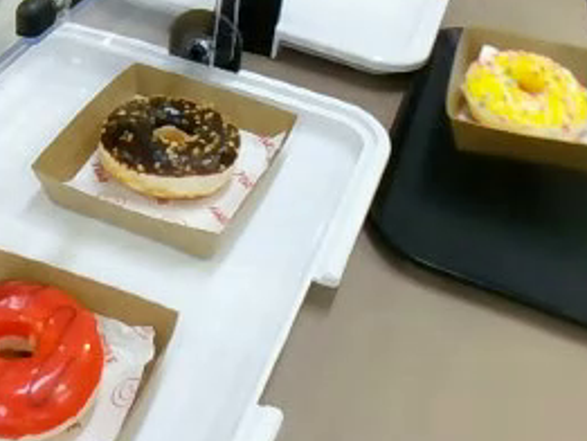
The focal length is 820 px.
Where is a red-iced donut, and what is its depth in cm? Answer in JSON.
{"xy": [12, 356], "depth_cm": 39.3}
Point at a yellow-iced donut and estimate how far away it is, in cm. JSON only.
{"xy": [518, 91], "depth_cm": 55.6}
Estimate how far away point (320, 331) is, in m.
0.470
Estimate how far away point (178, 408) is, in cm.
41.7
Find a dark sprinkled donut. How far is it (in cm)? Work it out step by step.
Pixel: (158, 136)
Edges: (102, 137), (239, 137)
Size in pixels = 239 − 102 = 137 px
Real size ≈ 9.2 cm
Distance = focal length × real size ÷ size in pixels = 820 × 9.2 ÷ 137 = 55.1 cm
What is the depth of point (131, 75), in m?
0.574
